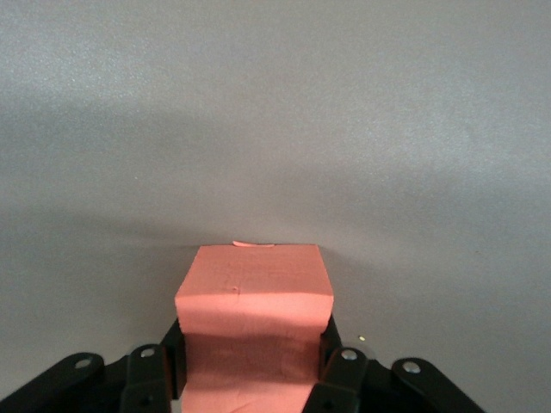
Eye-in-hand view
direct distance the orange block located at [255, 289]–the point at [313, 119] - 8.7cm.
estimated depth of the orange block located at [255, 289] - 13.2cm.
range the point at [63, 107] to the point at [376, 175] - 15.7cm.
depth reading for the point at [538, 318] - 19.2cm.
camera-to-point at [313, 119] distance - 16.4cm.
